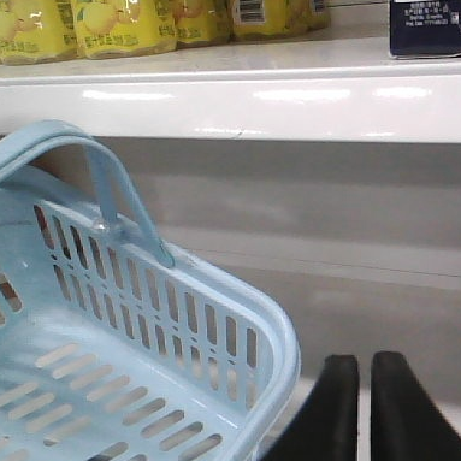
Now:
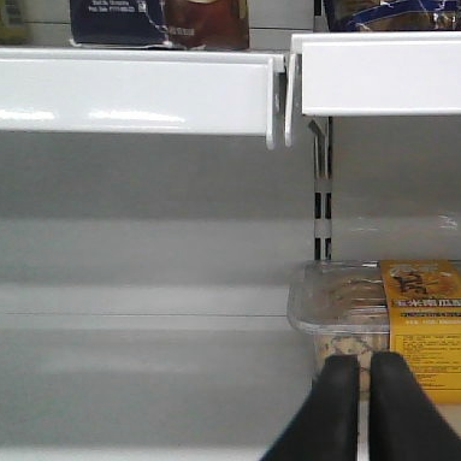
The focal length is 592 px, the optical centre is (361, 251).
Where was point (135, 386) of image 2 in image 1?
[406, 339]
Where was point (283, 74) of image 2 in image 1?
out of view
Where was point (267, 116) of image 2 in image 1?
out of view
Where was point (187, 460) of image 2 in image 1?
[453, 417]
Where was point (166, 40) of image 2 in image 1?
out of view
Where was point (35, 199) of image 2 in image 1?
[328, 165]
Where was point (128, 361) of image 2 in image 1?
[399, 314]
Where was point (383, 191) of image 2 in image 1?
out of view
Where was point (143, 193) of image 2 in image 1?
[418, 161]
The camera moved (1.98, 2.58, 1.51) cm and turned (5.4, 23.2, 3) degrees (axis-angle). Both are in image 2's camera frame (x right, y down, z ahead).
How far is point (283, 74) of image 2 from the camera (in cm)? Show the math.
Match in image 1: out of view, so can't triangulate
Depth ≈ 24.0 cm
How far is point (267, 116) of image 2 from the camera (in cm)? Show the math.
Match in image 1: out of view, so can't triangulate
Depth ≈ 23.4 cm
